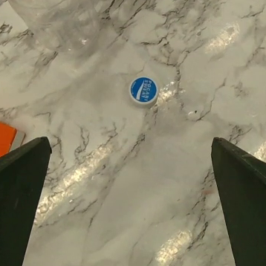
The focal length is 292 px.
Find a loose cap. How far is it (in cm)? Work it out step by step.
Position in the image: (143, 90)
Endpoints: (143, 76), (143, 105)
Apparent size = 105 - 76 = 29 px
Real size ~ 2.8 cm
Distance = focal length * real size / apparent size = 292 * 2.8 / 29 = 28.2 cm
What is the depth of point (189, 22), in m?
0.311
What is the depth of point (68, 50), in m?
0.296
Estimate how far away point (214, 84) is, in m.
0.297
